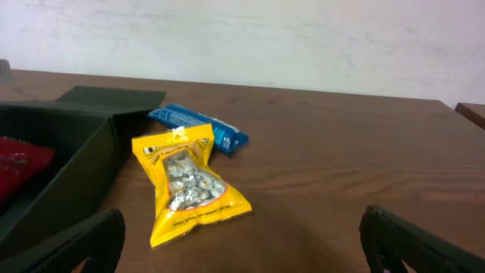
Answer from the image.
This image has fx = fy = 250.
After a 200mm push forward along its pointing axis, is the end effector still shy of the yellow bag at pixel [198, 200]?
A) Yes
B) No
B
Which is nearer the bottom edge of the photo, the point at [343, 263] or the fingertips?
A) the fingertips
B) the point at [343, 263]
B
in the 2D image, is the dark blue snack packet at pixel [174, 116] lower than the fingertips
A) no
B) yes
A
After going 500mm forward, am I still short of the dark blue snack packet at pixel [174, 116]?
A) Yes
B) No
B
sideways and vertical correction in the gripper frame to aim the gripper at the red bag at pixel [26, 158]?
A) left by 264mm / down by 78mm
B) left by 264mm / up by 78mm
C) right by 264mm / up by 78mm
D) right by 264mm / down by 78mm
A
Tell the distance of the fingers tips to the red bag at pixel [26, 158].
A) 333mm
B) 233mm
A
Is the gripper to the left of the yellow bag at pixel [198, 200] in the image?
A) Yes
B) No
B
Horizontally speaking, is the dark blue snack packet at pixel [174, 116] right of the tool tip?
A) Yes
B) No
B
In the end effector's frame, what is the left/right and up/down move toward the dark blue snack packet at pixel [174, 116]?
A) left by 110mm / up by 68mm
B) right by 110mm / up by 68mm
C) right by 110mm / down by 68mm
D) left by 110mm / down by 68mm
D
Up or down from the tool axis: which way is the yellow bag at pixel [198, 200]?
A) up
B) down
B
